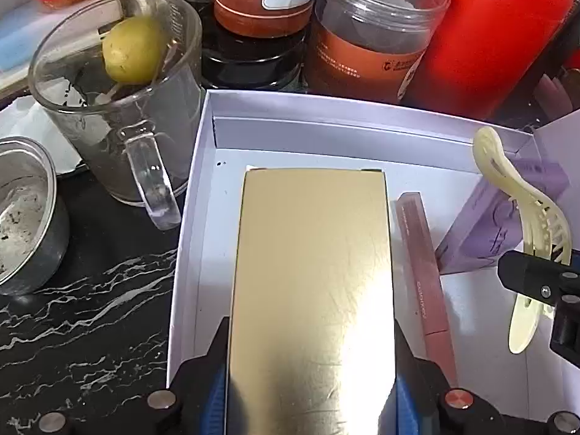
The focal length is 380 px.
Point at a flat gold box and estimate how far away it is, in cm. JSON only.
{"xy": [313, 323], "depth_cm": 9.7}
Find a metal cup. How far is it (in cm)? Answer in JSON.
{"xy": [0, 218], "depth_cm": 19.8}
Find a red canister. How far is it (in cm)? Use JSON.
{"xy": [485, 22], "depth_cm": 19.9}
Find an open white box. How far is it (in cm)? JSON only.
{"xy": [201, 157], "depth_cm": 19.4}
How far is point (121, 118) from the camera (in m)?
0.137
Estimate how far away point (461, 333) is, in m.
0.219
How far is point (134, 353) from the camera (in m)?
0.192
